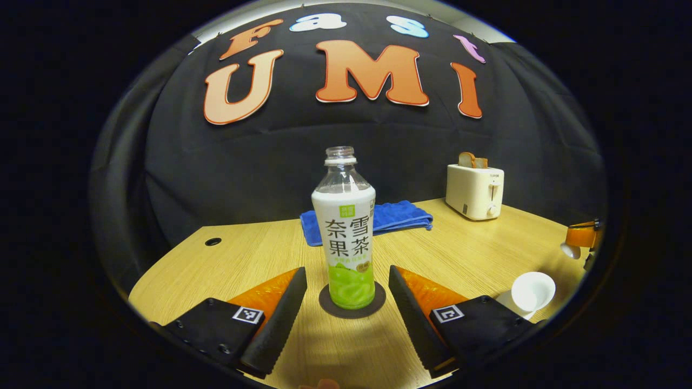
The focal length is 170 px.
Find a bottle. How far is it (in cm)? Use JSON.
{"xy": [344, 193], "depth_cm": 14.2}
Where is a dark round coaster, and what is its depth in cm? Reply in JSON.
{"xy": [347, 314], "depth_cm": 19.1}
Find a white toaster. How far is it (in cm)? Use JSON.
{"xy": [474, 184], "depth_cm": 39.2}
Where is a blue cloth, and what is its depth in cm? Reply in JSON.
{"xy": [397, 216], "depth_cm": 46.5}
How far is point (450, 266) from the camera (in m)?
0.265
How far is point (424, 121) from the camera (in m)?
0.501
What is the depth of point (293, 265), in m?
0.318
